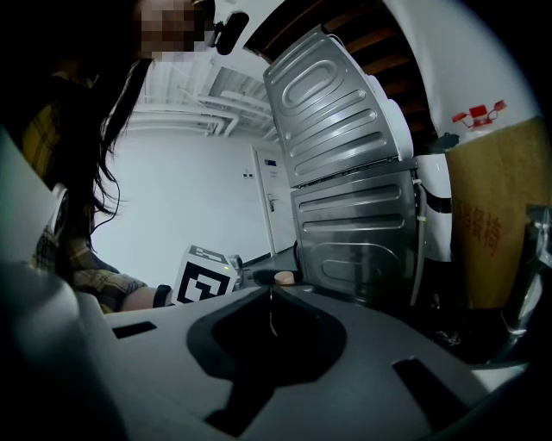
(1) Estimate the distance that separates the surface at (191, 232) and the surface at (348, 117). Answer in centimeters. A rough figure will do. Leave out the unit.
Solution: 182
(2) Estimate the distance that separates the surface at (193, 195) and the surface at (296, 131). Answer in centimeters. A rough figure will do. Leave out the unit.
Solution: 154
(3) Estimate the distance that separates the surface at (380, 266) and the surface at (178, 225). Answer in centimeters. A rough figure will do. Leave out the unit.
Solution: 187
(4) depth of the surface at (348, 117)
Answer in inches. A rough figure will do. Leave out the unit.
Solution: 14
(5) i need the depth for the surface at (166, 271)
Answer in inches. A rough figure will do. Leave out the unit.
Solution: 50
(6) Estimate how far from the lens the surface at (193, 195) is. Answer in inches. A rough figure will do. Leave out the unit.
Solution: 61
